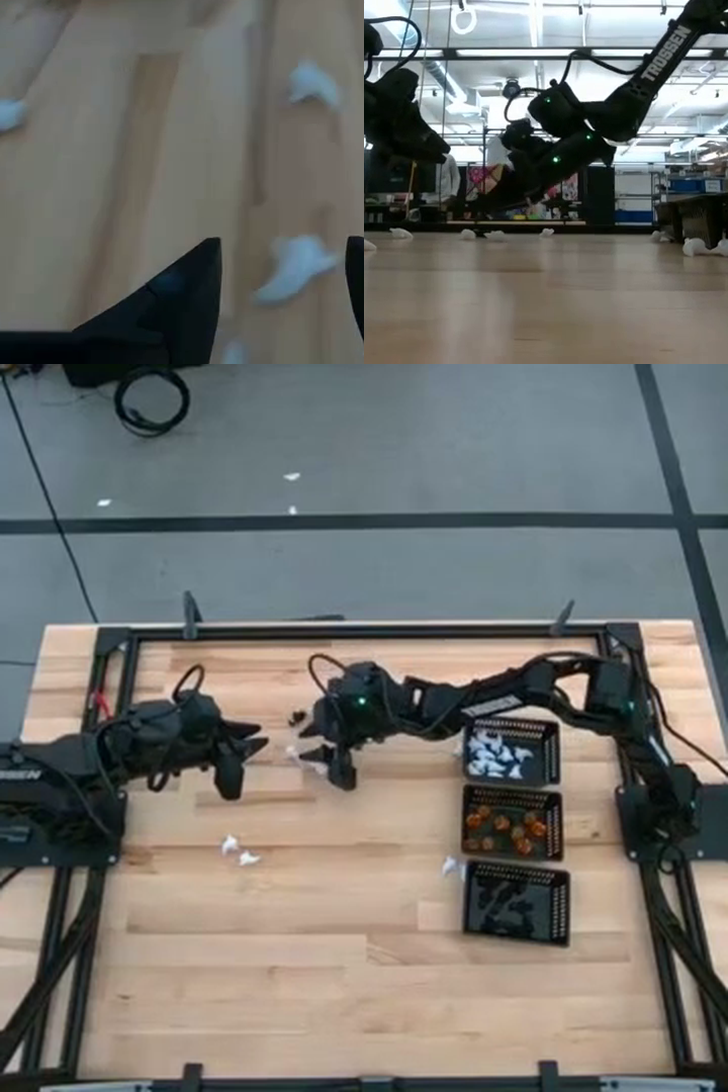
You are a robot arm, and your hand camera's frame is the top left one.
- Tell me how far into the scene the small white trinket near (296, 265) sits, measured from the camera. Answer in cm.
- Approx. 15.1 cm.
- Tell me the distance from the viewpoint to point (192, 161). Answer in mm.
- Approx. 197 mm.
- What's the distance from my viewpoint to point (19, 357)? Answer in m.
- Approx. 0.039 m.
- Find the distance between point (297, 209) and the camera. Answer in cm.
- Approx. 16.7 cm.
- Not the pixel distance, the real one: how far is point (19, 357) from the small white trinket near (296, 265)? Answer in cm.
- Approx. 12.9 cm.
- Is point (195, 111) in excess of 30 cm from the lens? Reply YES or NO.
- NO.
